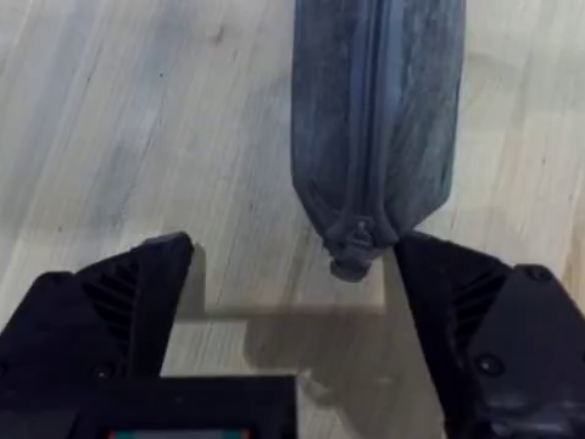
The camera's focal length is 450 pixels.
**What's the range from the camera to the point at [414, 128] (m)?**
Its depth is about 0.164 m.

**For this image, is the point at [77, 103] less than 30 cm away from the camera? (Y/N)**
Y

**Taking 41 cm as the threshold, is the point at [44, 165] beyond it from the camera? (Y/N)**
N

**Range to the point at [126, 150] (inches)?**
About 9.5 in from the camera.

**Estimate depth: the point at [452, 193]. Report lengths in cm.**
Somewhere near 23.8 cm.

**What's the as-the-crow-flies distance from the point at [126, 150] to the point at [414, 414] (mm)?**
I'd say 206 mm.

